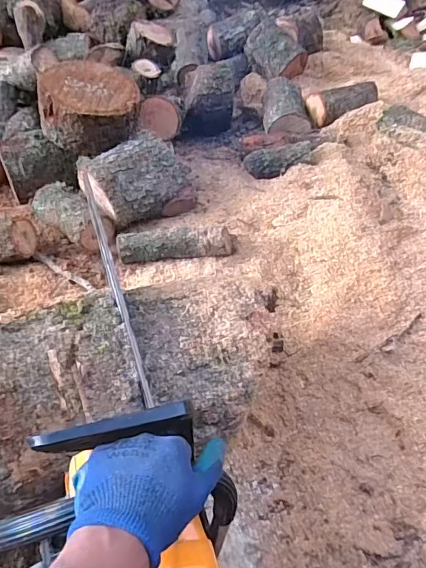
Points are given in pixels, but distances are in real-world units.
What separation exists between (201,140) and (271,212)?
516 millimetres

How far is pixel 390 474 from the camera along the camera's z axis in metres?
0.798

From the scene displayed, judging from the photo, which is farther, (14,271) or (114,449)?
(14,271)

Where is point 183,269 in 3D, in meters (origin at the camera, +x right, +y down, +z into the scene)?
(-0.075, -0.036, 1.125)

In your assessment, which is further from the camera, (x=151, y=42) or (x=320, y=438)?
(x=151, y=42)

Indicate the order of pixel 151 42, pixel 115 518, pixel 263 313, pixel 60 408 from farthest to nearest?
pixel 151 42 > pixel 263 313 > pixel 60 408 > pixel 115 518

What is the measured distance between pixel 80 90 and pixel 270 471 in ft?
3.423

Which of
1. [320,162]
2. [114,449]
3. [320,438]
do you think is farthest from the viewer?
[320,162]

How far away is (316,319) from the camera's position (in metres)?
1.007

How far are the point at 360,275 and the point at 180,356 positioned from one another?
0.581 m

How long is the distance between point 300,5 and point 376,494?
258.6 centimetres

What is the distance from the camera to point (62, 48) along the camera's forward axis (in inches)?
68.89

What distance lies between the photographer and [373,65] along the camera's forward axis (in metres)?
1.756

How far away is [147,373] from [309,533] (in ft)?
1.288

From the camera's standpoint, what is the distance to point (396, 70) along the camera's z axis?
171.5 centimetres

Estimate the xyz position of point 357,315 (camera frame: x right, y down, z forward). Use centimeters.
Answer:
(32.7, 7.0, 99.0)

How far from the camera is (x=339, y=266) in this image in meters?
1.078

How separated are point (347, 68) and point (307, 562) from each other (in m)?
1.706

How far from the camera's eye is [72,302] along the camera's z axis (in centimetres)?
69.0

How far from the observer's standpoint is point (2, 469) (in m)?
0.537

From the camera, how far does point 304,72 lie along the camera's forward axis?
173.4 cm

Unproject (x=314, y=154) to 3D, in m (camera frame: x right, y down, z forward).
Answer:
(0.310, -0.394, 1.340)
